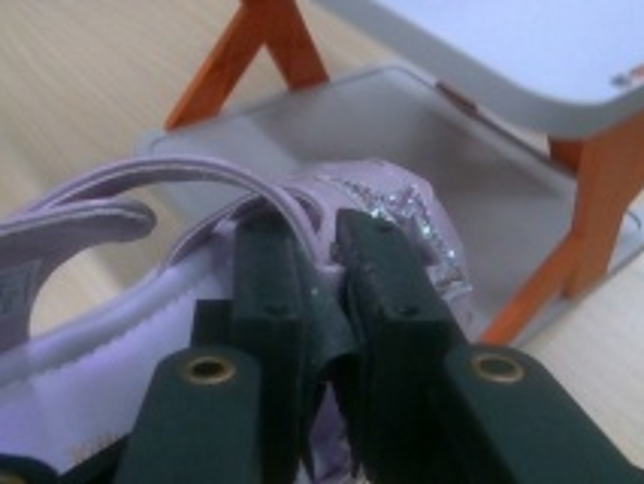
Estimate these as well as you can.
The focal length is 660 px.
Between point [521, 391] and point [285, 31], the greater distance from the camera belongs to point [285, 31].
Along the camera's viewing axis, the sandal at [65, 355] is 15.5 centimetres out.
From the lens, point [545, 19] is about 23.8 centimetres away.
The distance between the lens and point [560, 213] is 42.8 centimetres.
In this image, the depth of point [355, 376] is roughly 8.7 centimetres.
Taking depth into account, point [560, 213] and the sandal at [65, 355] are 34.7 centimetres apart.
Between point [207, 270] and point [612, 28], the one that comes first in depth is point [207, 270].
